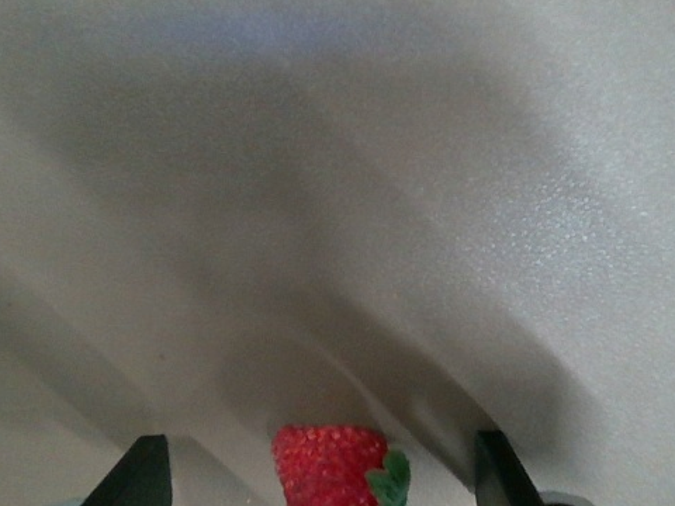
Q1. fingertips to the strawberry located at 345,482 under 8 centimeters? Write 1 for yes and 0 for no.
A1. 1

